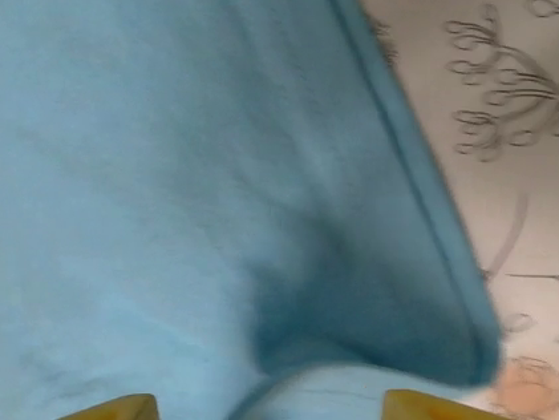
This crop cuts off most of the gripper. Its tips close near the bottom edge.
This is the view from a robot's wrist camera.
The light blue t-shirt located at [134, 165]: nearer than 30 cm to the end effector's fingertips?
Yep

